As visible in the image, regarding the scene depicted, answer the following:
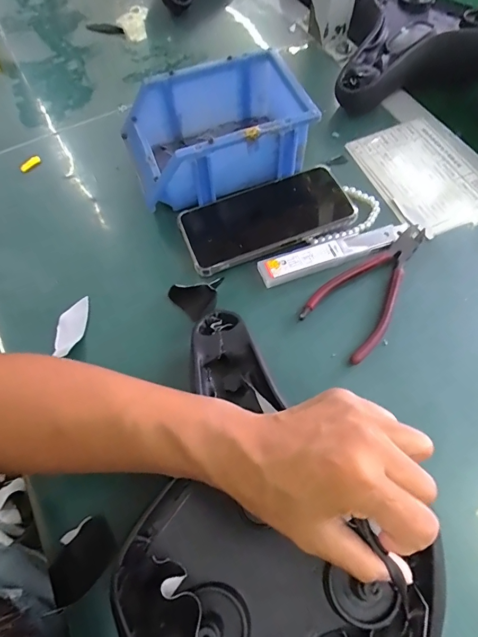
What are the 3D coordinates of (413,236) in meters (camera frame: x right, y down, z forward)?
(0.171, -0.080, 0.396)

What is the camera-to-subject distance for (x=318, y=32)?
0.551 metres

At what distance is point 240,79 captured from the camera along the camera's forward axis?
438mm

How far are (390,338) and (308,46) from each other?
45.9 cm

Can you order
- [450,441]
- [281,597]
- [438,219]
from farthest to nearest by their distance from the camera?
1. [438,219]
2. [450,441]
3. [281,597]

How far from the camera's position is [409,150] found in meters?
0.460

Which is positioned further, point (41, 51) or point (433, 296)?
point (41, 51)

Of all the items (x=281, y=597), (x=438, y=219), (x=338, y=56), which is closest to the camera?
(x=281, y=597)

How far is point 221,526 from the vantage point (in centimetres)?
25.4

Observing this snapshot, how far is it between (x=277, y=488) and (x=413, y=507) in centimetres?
6.3

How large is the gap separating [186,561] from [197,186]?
0.319 meters

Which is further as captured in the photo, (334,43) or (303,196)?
(334,43)

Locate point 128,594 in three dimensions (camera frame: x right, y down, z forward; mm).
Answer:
(-60, 151, 221)

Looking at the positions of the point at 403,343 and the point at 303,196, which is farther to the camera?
the point at 303,196

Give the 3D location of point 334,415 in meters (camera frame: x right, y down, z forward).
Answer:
(0.052, 0.053, 0.219)

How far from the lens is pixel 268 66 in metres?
0.435

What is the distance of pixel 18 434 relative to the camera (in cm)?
23.9

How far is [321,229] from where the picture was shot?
0.388 metres

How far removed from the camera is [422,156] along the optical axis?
45.4cm

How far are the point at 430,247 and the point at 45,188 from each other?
0.416 m

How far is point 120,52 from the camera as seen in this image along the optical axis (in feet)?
1.849

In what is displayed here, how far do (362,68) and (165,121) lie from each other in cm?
23.3

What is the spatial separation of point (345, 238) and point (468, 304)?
0.128 meters
